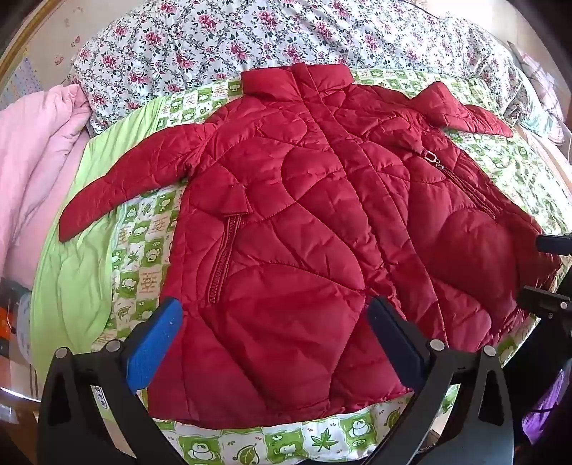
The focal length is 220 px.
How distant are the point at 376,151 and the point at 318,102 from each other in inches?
8.13

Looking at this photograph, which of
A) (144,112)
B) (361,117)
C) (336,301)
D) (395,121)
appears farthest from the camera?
(144,112)

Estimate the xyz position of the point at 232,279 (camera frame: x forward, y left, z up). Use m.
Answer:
(0.226, 0.045, -0.048)

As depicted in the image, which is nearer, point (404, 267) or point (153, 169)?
point (404, 267)

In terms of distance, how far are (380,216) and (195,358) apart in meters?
0.249

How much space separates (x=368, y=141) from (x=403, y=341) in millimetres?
337

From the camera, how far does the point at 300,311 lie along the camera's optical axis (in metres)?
0.193

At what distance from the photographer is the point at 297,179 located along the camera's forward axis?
0.289 meters

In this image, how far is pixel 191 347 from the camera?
17.1cm

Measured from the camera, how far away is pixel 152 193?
0.369m

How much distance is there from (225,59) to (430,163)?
0.535 metres

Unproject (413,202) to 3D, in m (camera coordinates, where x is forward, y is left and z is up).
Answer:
(0.243, -0.178, 0.040)

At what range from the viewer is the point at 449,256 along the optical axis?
0.190 m

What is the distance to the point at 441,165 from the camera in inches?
10.52

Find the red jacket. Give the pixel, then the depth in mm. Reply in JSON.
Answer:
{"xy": [321, 222], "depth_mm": 251}

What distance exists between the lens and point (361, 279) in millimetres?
215

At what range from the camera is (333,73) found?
414 mm

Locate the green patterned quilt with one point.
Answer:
(321,440)

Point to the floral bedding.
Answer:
(250, 32)
